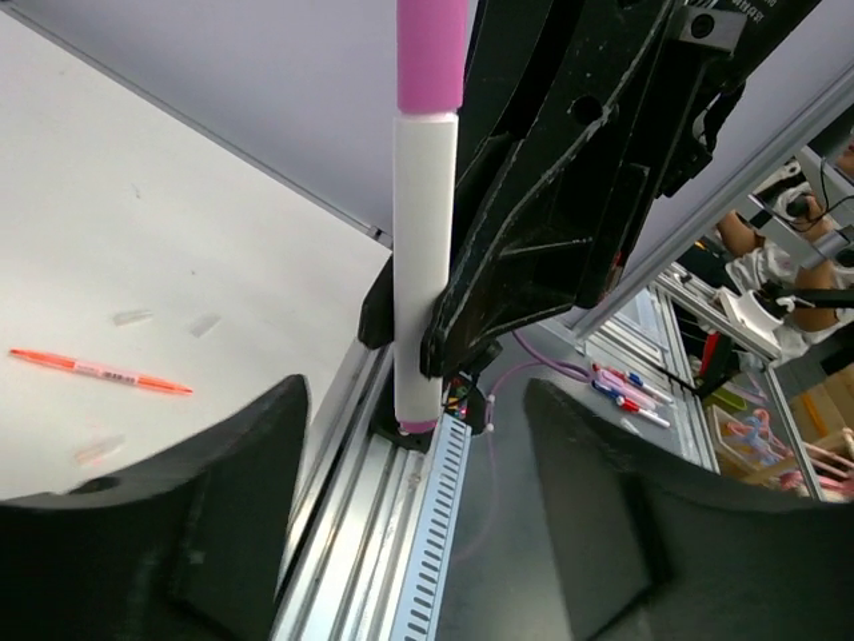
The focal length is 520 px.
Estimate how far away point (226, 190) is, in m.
0.67
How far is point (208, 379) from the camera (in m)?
0.49
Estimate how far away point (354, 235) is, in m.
0.75
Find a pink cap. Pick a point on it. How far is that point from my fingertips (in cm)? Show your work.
Where the fingertips would meet: pixel (422, 393), depth ~ 14.9 cm
Pink cap: pixel (431, 26), depth ~ 8.7 cm
Ahead = object depth - fingertip depth = 8.7 - 14.9 = -6.2 cm
Right of the fingertips ~ 0.2 cm
Down from the fingertips ~ -7.0 cm
Distance = sqrt(ahead**2 + right**2 + down**2) = sqrt((-6.2)**2 + 0.2**2 + (-7.0)**2) = 9.4 cm
